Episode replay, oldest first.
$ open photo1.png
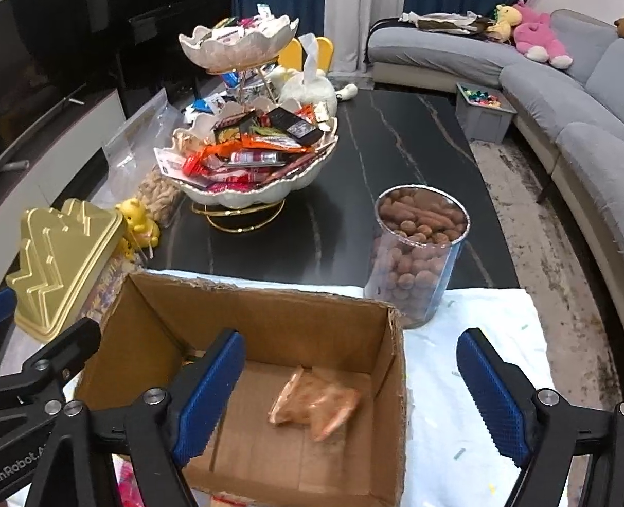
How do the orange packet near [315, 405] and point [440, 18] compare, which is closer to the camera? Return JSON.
{"value": "orange packet near [315, 405]"}

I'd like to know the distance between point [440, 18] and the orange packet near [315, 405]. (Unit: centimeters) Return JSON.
{"value_cm": 214.5}

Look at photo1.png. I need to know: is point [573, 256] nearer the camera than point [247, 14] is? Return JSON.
{"value": true}

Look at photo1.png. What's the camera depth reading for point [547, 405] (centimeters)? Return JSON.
{"value_cm": 6.0}

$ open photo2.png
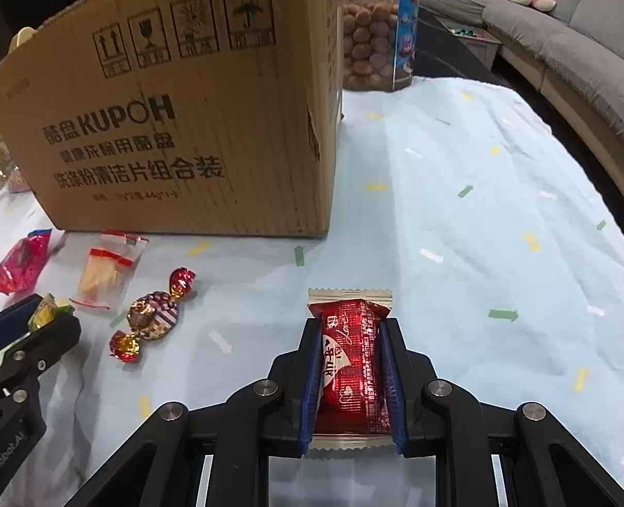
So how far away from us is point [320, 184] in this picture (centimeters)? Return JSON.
{"value_cm": 14.8}

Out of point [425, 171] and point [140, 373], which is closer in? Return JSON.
{"value": "point [140, 373]"}

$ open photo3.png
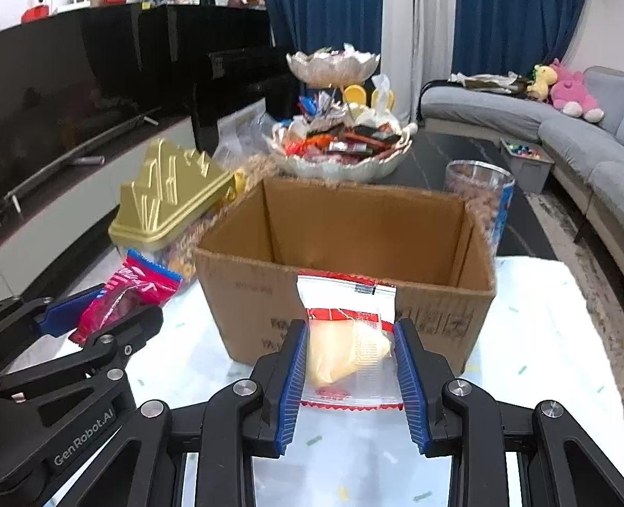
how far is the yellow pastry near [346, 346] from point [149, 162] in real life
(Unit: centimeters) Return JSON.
{"value_cm": 40.1}

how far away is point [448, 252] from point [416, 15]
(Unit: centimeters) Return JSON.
{"value_cm": 249.7}

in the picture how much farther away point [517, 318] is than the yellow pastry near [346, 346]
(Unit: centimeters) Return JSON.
{"value_cm": 22.2}

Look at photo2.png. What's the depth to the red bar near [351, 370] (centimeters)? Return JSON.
{"value_cm": 10.1}

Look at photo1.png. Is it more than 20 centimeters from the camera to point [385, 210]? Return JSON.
{"value": true}

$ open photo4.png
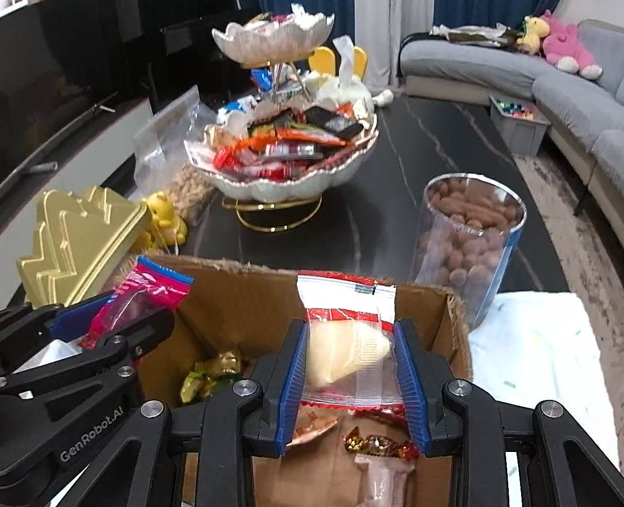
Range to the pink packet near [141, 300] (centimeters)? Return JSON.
{"value_cm": 15.6}

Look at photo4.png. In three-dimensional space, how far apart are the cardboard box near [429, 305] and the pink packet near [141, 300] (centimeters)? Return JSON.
{"value_cm": 17.1}

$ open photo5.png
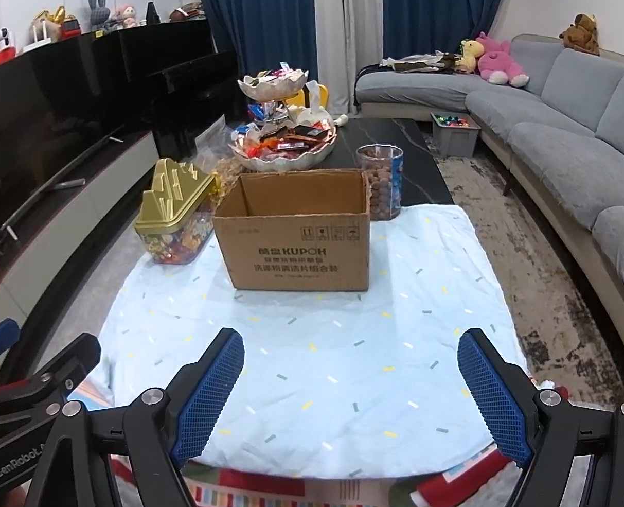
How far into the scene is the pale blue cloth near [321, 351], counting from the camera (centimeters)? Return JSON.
{"value_cm": 44.0}

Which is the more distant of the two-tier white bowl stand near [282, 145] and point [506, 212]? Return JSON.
{"value": "point [506, 212]"}

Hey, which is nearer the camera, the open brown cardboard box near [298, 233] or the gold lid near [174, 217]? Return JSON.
{"value": "open brown cardboard box"}

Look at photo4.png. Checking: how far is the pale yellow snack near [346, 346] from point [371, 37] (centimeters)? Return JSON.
{"value_cm": 245.5}

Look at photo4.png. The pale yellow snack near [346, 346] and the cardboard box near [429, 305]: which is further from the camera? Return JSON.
{"value": "cardboard box"}

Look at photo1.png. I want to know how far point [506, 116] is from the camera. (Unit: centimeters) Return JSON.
{"value_cm": 123.7}

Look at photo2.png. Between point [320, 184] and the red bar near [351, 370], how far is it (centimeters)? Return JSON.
{"value_cm": 8.6}

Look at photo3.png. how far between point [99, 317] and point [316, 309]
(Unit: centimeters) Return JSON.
{"value_cm": 12.0}

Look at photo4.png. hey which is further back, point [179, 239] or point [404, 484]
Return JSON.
{"value": "point [179, 239]"}

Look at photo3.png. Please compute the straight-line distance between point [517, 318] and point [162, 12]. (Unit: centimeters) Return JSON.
{"value_cm": 205.1}

